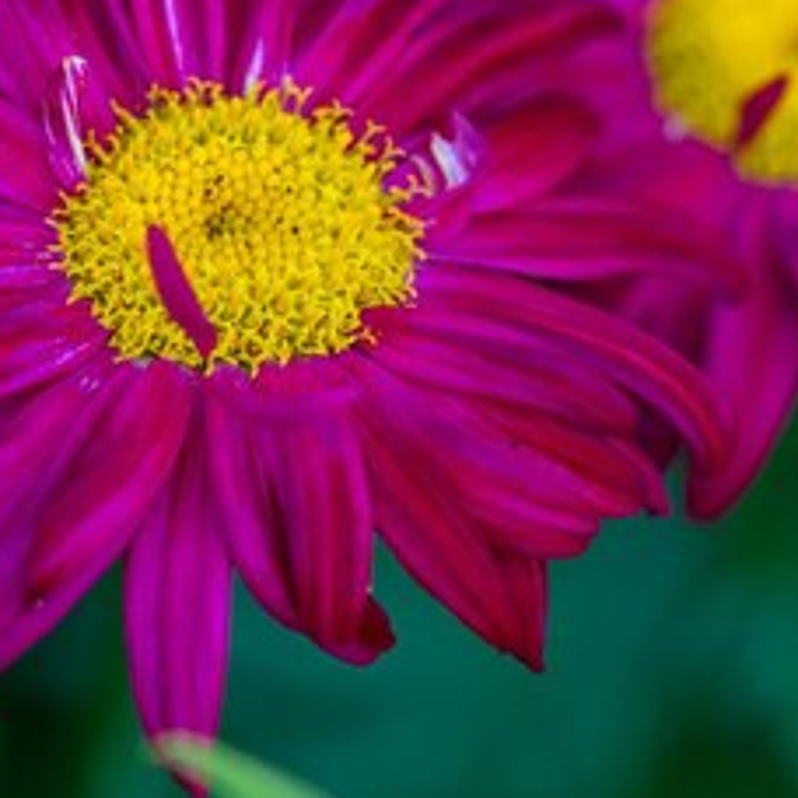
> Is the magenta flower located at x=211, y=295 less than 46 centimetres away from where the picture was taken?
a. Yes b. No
a
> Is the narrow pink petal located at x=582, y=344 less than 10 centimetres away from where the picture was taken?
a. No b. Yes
a
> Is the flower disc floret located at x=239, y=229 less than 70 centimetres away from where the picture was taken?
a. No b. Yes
b
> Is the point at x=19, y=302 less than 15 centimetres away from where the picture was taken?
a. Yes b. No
b
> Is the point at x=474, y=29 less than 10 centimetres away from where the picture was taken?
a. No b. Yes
a
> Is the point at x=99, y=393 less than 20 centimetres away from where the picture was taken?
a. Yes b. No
b
